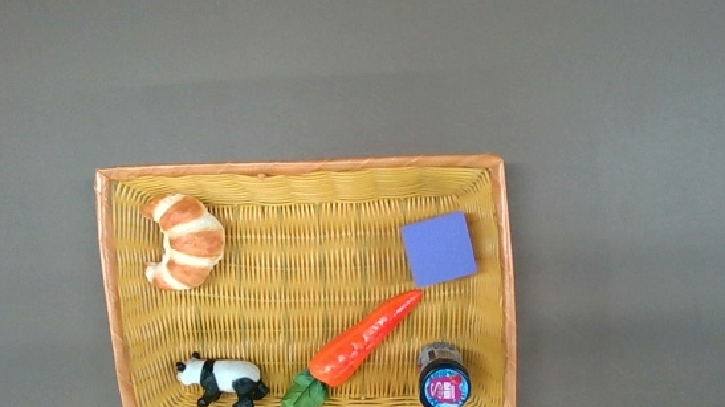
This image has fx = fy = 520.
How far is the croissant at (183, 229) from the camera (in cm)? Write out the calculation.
Real size: about 9.4 cm
Opposite edges: (182, 195), (186, 287)
Apparent size = sqrt((186 - 182)^2 + (287 - 195)^2) = 92 px
Depth = focal length * real size / apparent size = 520 * 9.4 / 92 = 53.1 cm
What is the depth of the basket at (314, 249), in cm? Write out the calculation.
Real size: about 39.8 cm
Opposite edges: (108, 312), (513, 297)
Apparent size = sqrt((513 - 108)^2 + (312 - 297)^2) = 405 px
Depth = focal length * real size / apparent size = 520 * 39.8 / 405 = 51.1 cm
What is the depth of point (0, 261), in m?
0.57
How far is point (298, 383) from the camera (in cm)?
54.4
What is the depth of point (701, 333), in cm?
55.8
